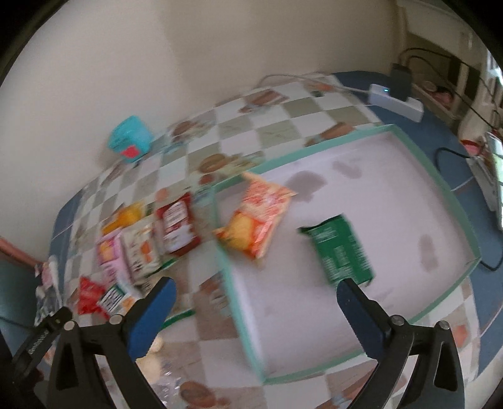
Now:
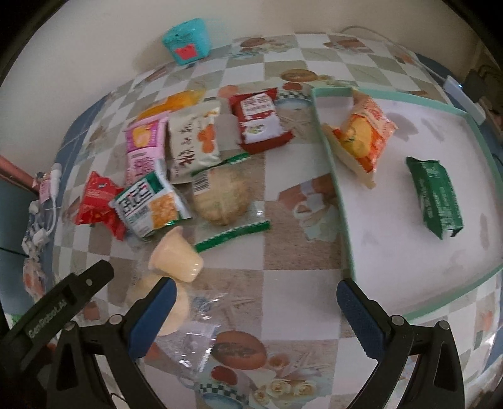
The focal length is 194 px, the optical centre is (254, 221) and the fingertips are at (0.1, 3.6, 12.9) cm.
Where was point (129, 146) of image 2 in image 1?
[100, 260]
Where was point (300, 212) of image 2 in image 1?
[215, 298]
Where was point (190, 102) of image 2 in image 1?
[132, 217]
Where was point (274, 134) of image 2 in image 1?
[185, 242]
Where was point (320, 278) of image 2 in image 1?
[237, 344]
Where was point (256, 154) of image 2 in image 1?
[182, 256]
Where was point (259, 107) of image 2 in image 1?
[175, 217]
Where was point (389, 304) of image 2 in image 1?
[295, 362]
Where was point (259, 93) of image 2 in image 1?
[176, 202]
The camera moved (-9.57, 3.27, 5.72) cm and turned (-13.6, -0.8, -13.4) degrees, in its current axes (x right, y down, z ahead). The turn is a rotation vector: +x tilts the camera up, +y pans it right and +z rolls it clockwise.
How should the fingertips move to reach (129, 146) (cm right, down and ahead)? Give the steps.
Match in image 1: (100, 260)
Lens distortion: too large to triangulate
Estimated depth ≈ 17.1 cm
Right of the camera ≈ -14.0 cm
Down from the camera ≈ -8.4 cm
Offset = (right, down, depth) - fingertips = (-14.0, -8.4, 17.1) - (0.1, 3.6, 12.9) = (-14.1, -12.0, 4.2) cm
Would the fingertips close on that exact spot? no
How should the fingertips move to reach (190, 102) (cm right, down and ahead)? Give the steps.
Match in image 1: (132, 217)
Lens distortion: too large to triangulate
Estimated depth ≈ 19.0 cm
Right of the camera ≈ -7.8 cm
Down from the camera ≈ -14.3 cm
Offset = (right, down, depth) - fingertips = (-7.8, -14.3, 19.0) - (0.1, 3.6, 12.9) = (-7.9, -17.9, 6.1) cm
Would the fingertips close on that exact spot? no
